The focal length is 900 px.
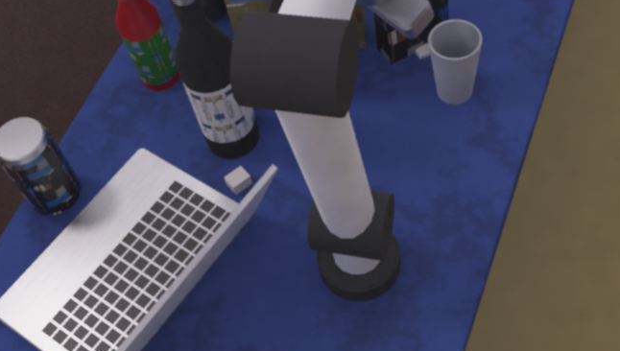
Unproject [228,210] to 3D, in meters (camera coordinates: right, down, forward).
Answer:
(-0.108, 0.047, 1.201)

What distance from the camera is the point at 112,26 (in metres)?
1.997

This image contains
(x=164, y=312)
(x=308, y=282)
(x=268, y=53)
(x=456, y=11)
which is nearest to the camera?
(x=268, y=53)

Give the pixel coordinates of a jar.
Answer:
[36, 165]

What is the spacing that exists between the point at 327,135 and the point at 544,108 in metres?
1.421

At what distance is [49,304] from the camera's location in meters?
1.159

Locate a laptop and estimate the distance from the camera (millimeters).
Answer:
(124, 268), 1173 millimeters

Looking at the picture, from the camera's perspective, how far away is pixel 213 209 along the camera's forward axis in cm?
120.4

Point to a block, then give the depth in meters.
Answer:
[238,180], 1.217 meters

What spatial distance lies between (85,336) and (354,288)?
341mm

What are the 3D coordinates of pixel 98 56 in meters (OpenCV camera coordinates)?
(-0.463, -0.261, 1.973)

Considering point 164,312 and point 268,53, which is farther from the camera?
point 164,312

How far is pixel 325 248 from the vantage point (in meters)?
1.039

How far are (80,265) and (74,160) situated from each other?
18.1cm

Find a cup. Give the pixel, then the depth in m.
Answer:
(458,70), 1.187 m

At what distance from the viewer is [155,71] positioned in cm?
130.8

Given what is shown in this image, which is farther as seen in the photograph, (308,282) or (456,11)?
(456,11)

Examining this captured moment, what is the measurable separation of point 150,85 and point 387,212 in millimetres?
486

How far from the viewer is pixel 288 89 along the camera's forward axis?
69.6 cm

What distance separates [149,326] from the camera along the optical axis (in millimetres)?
977

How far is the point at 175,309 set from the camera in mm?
1141
